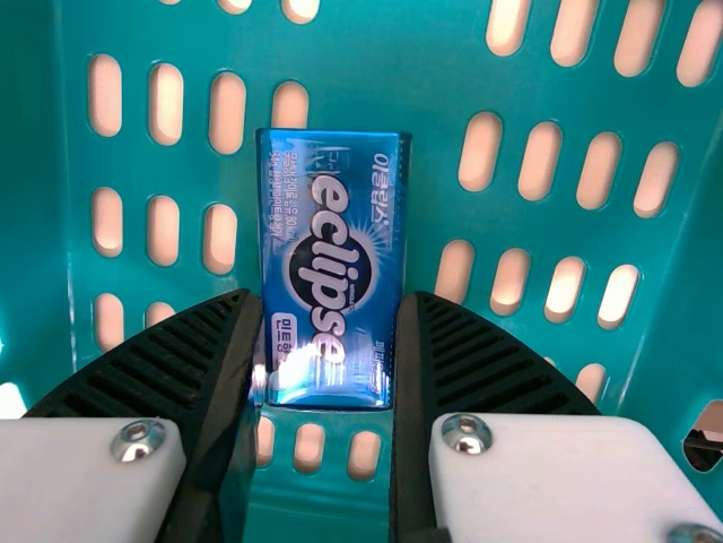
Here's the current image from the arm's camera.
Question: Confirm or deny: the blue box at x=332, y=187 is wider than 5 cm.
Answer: No

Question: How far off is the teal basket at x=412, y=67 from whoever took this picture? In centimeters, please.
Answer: I'd say 12.3 cm.

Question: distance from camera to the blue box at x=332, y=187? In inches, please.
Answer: About 4.4 in.

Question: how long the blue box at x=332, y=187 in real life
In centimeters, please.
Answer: Around 7.4 cm long.

